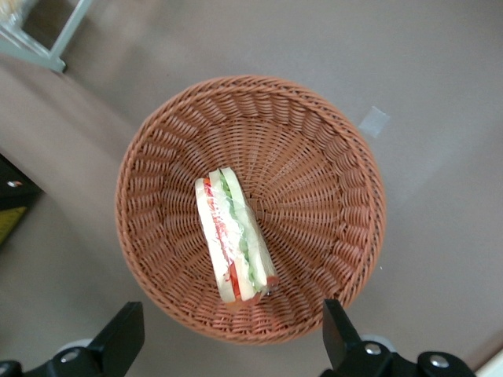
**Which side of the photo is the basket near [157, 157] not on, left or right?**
Right

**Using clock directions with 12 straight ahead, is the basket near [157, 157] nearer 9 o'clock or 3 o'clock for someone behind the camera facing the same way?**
9 o'clock

